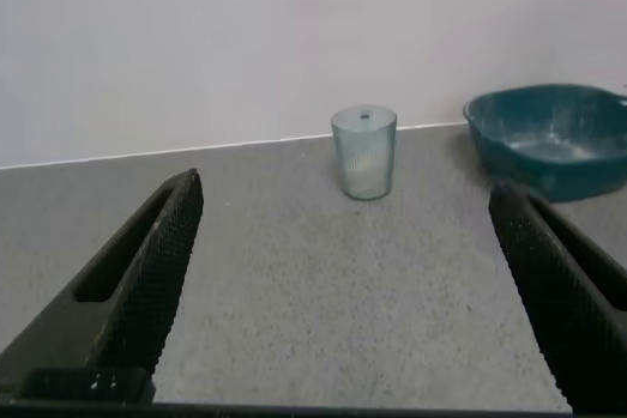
Q: ok so the cup at <363, 152> and the dish at <571, 137>, which one is further away from the camera in this shot
Answer in a sentence.
A: Between the cup at <363, 152> and the dish at <571, 137>, the more distant from the lens is the dish.
Q: How wide does the cup at <363, 152> measure? Answer in a sentence.
A: The cup at <363, 152> has a width of 7.4 cm.
Q: Sanity check: how long is the cup at <363, 152> really? Answer in a sentence.
A: The overall length of the cup at <363, 152> works out to 13.1 cm.
